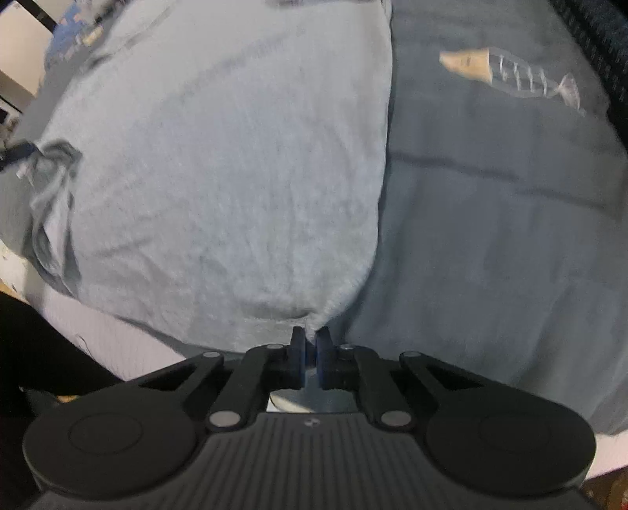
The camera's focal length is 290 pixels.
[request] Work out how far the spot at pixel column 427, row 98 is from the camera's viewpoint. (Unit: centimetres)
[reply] Somewhere near 16.2 centimetres.
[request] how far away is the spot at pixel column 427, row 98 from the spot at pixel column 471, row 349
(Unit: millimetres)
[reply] I'd say 157 millimetres.
